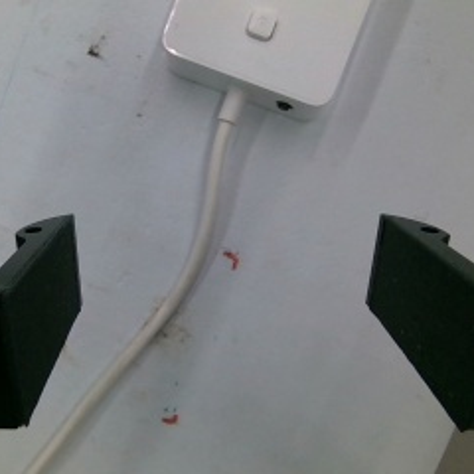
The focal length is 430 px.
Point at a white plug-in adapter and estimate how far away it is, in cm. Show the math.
Position in the image: (269, 46)
Edge pixels: (170, 59), (346, 59)
Span in the image = 346 - 170 = 176 px
Real span ≈ 8.2 cm
Depth = focal length · real span / span in the image = 430 · 8.2 / 176 = 20.0 cm
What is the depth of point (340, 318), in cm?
23.3
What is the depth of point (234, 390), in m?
0.240
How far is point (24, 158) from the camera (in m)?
0.241
